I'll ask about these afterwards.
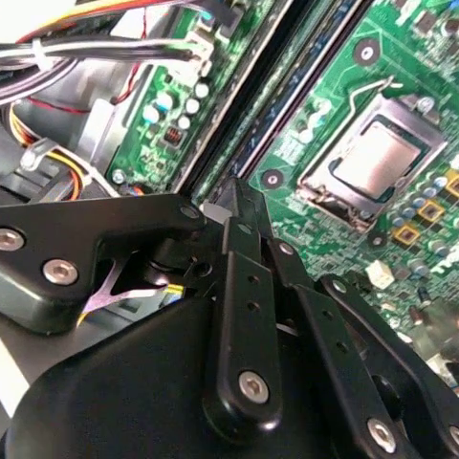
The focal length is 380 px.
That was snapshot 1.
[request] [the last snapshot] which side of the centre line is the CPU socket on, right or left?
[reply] right
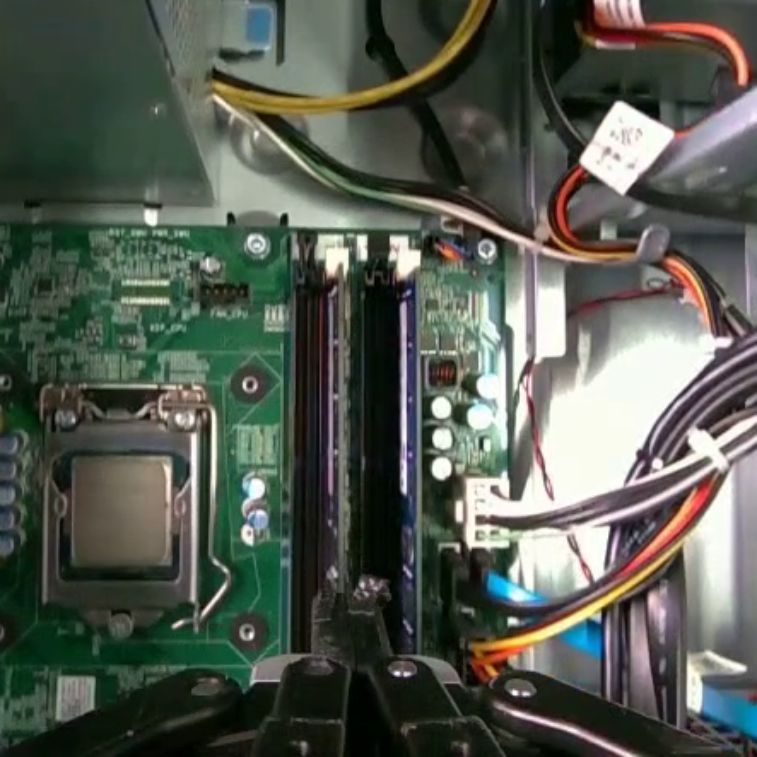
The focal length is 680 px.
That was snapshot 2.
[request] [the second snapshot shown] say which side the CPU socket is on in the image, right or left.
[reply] left
